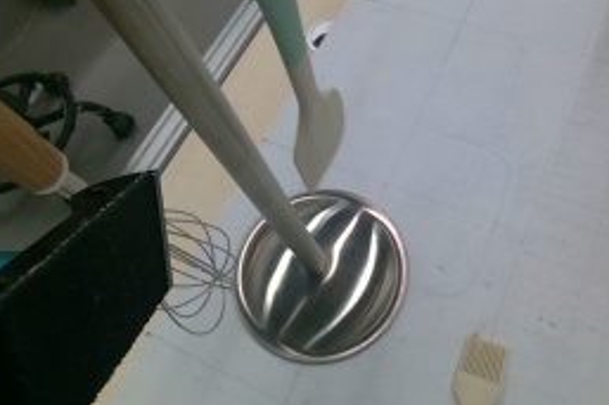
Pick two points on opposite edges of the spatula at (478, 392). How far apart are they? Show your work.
Actual size ≈ 3.3 cm
Endpoints: (453, 388), (497, 396)
Apparent size = √((497 - 453)² + (396 - 388)²) = 45 px
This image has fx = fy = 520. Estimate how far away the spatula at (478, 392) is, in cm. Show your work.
Distance = focal length · actual size / apparent size = 520 · 3.3 / 45 = 38.1 cm
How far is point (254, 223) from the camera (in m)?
0.456
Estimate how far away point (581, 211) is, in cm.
43.5
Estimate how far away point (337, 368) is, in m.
0.396
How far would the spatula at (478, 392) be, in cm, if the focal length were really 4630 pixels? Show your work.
Distance = focal length · actual size / apparent size = 4630 · 3.3 / 45 = 339.5 cm
